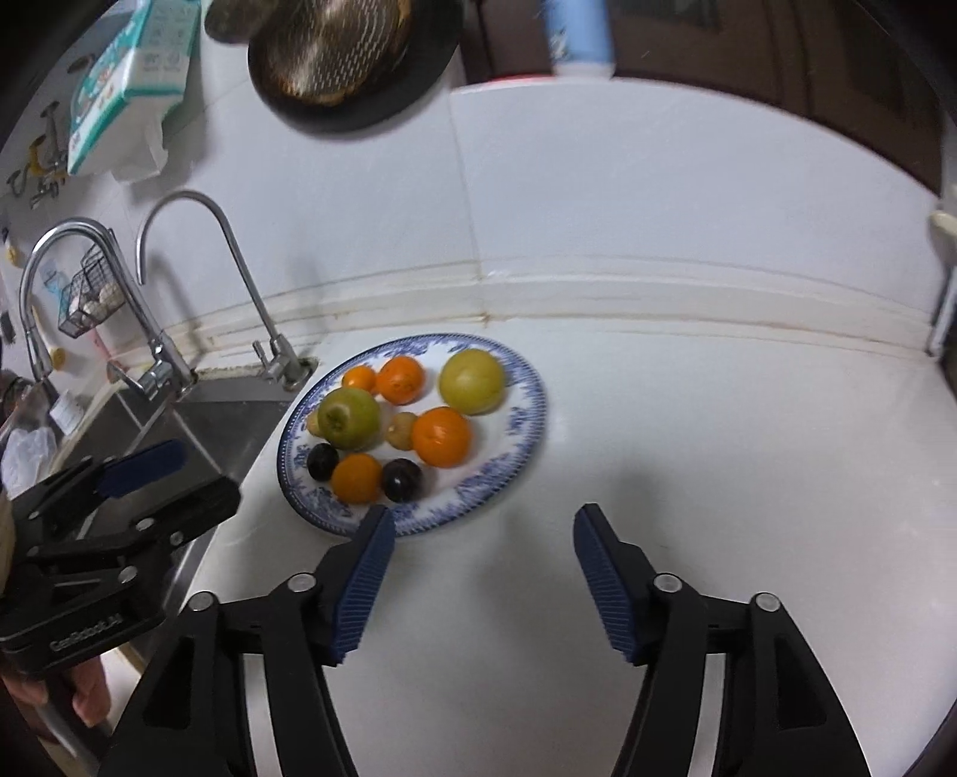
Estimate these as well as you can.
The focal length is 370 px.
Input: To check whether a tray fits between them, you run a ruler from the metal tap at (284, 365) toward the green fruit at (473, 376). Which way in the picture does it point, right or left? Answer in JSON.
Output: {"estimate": "right"}
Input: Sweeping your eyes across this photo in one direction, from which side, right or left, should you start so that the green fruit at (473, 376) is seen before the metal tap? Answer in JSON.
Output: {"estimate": "right"}
